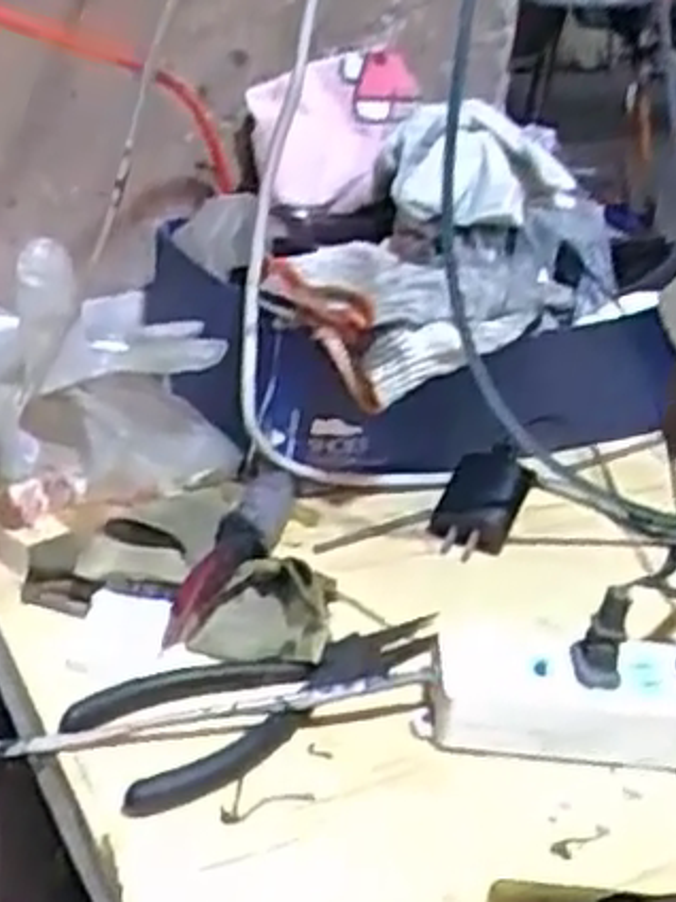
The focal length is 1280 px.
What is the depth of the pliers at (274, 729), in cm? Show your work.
Opposite edges: (73, 732), (430, 615)
Physical size parallel to the image plane ≈ 17.1 cm
Apparent size = √((430 - 73)² + (732 - 615)²) = 376 px
Distance from the camera = focal length × physical size / apparent size = 1280 × 17.1 / 376 = 58.2 cm
